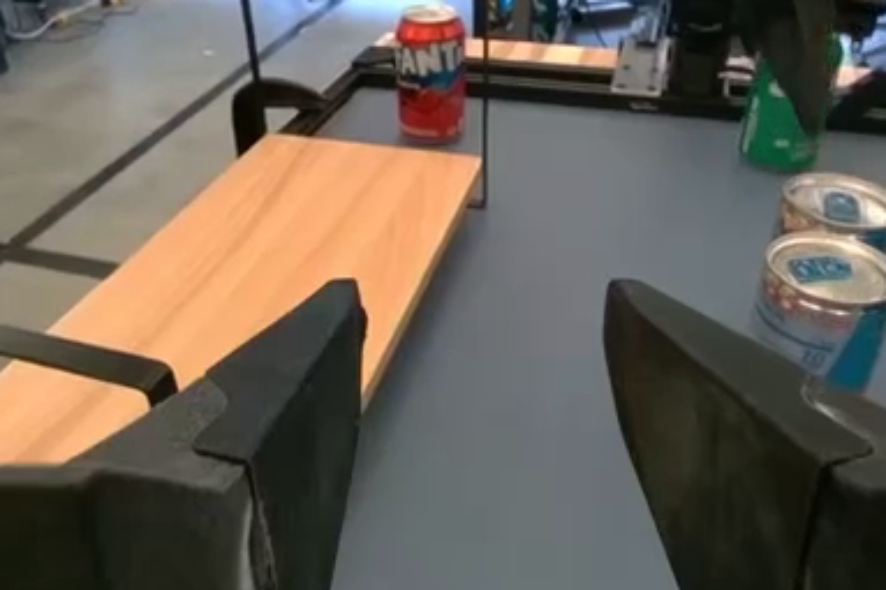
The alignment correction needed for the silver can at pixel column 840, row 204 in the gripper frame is 19 cm to the right and 7 cm down.
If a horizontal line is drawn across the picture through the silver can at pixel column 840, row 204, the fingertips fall below it.
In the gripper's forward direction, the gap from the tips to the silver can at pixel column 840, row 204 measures 24 cm.
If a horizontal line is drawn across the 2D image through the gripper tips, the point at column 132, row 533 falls below it.
